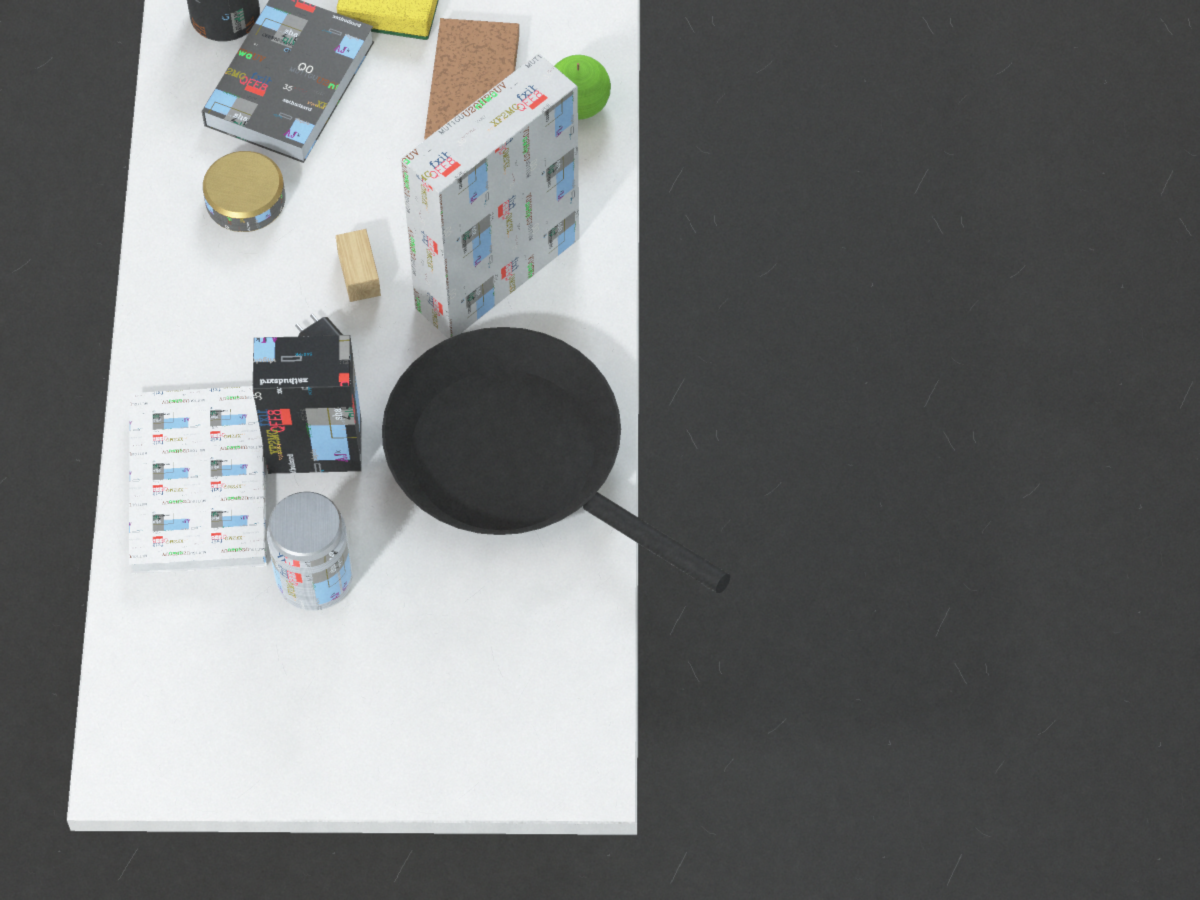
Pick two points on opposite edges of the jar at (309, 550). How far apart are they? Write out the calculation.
True size ≈ 7.4 cm
Opposite edges: (271, 557), (347, 544)
Apparent size = √((347 − 271)² + (557 − 544)²) = 77 px
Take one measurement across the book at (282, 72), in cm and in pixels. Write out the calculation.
True size ≈ 12.5 cm
Opposite edges: (240, 48), (337, 104)
Apparent size = √((337 − 240)² + (104 − 48)²) = 112 px
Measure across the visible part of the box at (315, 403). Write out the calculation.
True size ≈ 10.0 cm
Opposite edges: (255, 405), (358, 403)
Apparent size = √((358 − 255)² + (405 − 403)²) = 103 px
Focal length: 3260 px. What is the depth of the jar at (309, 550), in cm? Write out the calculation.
Distance from the camera = focal length × true size ÷ apparent size = 3260 × 7.4 ÷ 77 = 313.3 cm
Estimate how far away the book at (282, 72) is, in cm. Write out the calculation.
Distance from the camera = focal length × true size ÷ apparent size = 3260 × 12.5 ÷ 112 = 363.8 cm
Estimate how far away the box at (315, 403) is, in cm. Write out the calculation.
Distance from the camera = focal length × true size ÷ apparent size = 3260 × 10.0 ÷ 103 = 316.5 cm
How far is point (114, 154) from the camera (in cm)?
421.5
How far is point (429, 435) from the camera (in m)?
3.305
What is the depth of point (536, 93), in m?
3.181
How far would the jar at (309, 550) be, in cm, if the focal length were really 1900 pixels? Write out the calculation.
Distance from the camera = focal length × true size ÷ apparent size = 1900 × 7.4 ÷ 77 = 182.6 cm
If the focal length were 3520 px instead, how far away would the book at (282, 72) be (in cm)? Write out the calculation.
Distance from the camera = focal length × true size ÷ apparent size = 3520 × 12.5 ÷ 112 = 392.9 cm
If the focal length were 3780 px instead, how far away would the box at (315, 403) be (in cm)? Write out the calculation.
Distance from the camera = focal length × true size ÷ apparent size = 3780 × 10.0 ÷ 103 = 367.0 cm
